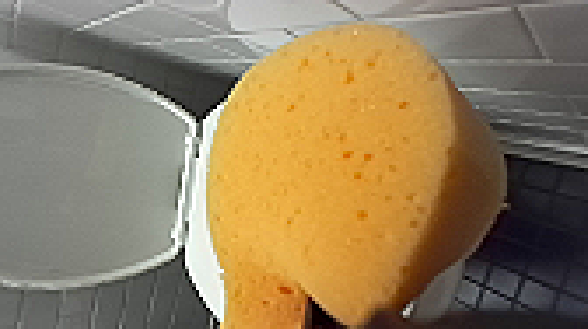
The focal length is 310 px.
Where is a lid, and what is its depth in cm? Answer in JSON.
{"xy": [99, 138], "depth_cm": 51.9}
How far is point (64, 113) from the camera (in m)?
0.485
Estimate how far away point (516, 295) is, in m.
0.555
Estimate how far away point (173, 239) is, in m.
0.601
